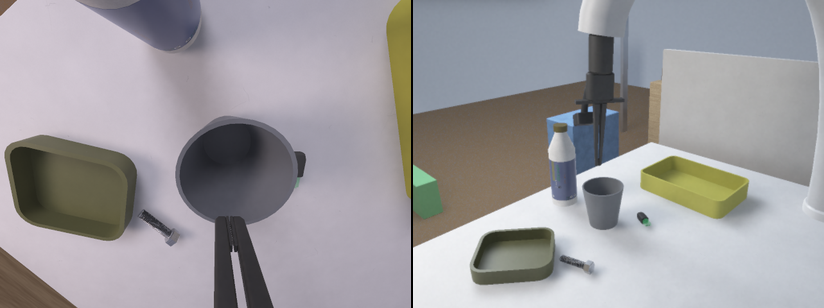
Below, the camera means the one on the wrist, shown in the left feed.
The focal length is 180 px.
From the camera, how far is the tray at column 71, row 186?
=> 22.5 cm.
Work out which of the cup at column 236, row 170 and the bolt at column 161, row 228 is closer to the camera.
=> The cup.
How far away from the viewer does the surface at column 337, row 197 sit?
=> 21.8 cm.
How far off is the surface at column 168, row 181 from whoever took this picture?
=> 22.0 cm.
